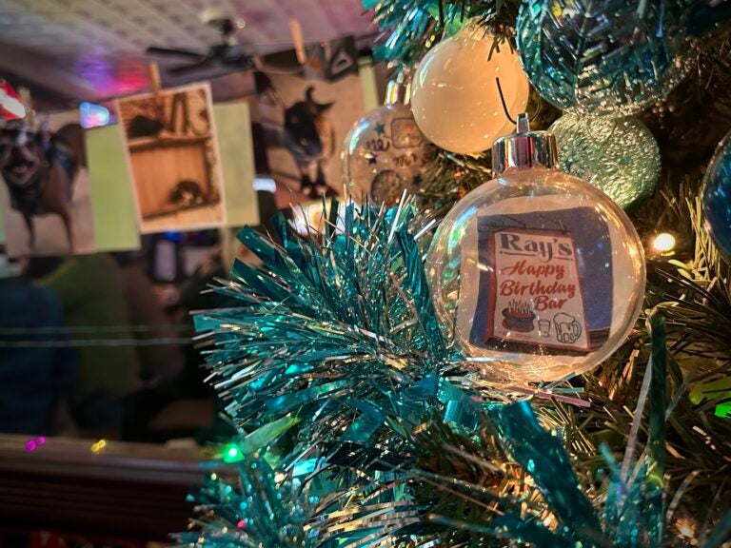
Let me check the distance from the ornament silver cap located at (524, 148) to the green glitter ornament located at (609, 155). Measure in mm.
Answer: 60 mm.
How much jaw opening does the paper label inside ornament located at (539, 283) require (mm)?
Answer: 58 mm.
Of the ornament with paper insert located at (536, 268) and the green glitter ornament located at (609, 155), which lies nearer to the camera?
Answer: The ornament with paper insert.
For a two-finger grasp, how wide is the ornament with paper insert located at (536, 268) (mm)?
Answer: 77 mm.
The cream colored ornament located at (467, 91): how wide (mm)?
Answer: 56 mm.
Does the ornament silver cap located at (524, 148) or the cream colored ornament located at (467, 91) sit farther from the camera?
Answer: The cream colored ornament.
